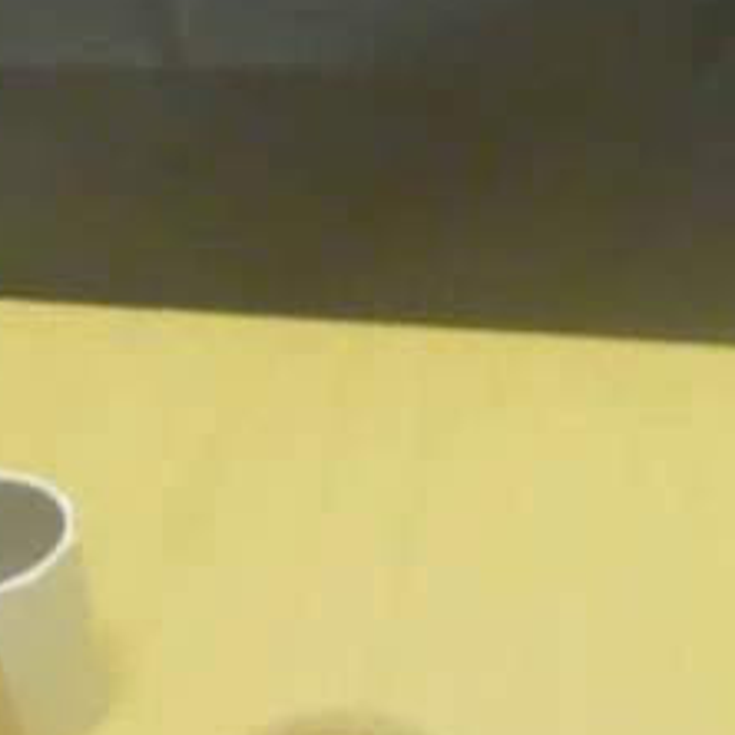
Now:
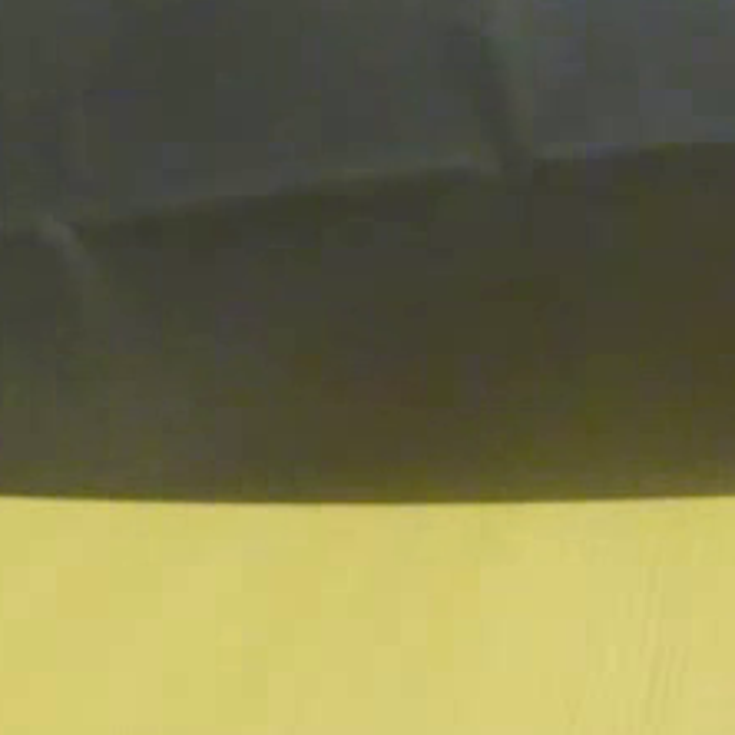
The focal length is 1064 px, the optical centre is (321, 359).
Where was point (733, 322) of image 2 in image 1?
[308, 196]
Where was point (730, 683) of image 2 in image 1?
[252, 431]
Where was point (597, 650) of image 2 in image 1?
[167, 405]
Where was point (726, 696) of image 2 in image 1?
[247, 438]
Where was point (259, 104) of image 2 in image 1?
out of view
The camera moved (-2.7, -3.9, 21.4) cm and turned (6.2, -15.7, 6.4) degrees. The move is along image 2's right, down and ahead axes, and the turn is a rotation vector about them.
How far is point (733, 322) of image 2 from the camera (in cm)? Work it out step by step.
In image 1: (308, 196)
Lens distortion: too large to triangulate
Depth ≈ 51.3 cm
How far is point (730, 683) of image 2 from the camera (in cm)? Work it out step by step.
In image 1: (252, 431)
Lens distortion: too large to triangulate
Depth ≈ 39.0 cm
